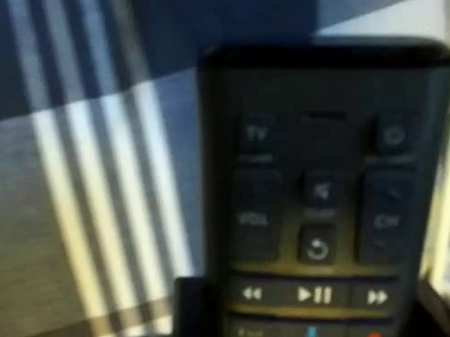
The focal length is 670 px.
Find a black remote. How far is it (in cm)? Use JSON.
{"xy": [326, 113], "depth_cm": 13.1}
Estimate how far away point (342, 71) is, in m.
0.128
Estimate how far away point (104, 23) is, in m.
0.207
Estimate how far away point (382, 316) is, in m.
0.146
